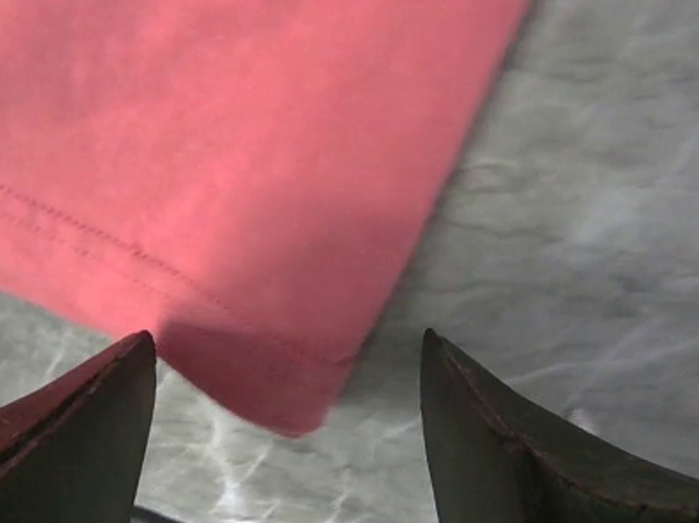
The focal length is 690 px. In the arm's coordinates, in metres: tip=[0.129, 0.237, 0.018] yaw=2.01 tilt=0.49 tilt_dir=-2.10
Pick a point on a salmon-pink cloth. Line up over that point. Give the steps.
Salmon-pink cloth: at (160, 92)
Spot straight below the gripper: (285, 352)
Offset right in the picture ≈ -0.025 m
Offset up in the picture ≈ 0.054 m
Picture right, in the arm's axes = (cos(yaw), sin(yaw)) = (cos(2.01), sin(2.01)) = (-0.425, 0.905)
Picture up, in the arm's axes = (-sin(yaw), cos(yaw)) = (-0.905, -0.425)
Move = offset right * picture right + offset up * picture up = -0.025 * (-0.425, 0.905) + 0.054 * (-0.905, -0.425) = (-0.038, -0.046) m
New position = tip + move = (0.129, 0.237) + (-0.038, -0.046) = (0.091, 0.191) m
Distance to move = sqrt((-0.038)^2 + (-0.046)^2) = 0.060 m
Lined up before the move (within 0.02 m)? 0.060 >= 0.02, so no
